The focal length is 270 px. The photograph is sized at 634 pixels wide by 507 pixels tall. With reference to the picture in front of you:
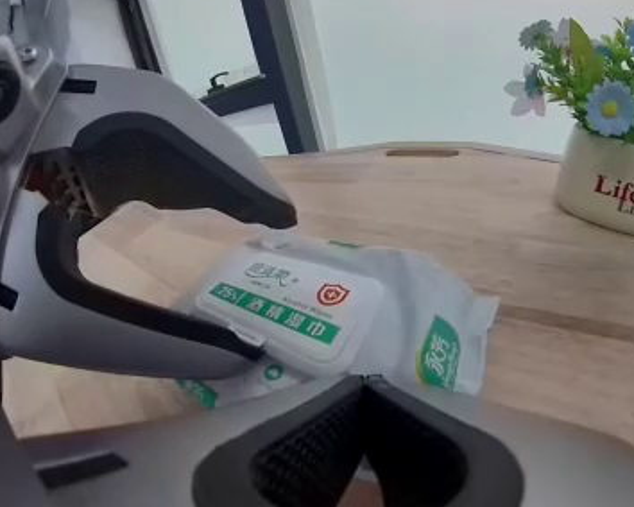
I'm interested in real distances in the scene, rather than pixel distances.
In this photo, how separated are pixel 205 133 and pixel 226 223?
0.885 ft

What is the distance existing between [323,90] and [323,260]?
0.84 metres

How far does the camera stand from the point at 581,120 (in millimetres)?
148

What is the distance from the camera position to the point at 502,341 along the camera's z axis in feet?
0.41

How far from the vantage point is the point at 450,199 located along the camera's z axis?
258 mm

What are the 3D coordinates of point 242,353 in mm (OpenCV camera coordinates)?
(-32, 42, 112)

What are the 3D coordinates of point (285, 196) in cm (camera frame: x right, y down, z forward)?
(-1.4, -2.6, 12.1)

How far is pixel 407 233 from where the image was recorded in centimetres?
23.2

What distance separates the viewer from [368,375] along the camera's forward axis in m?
0.11

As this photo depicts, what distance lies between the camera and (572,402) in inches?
3.36

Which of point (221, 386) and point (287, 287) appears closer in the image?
point (221, 386)

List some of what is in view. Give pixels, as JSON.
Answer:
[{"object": "small white pot", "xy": [624, 189]}]

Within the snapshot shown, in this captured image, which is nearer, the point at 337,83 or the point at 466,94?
the point at 466,94

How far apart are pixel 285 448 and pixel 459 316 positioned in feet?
0.31

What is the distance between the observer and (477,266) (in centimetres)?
17.6

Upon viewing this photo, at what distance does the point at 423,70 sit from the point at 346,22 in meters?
0.27

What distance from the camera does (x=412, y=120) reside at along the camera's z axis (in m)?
0.70

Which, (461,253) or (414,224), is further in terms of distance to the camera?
(414,224)
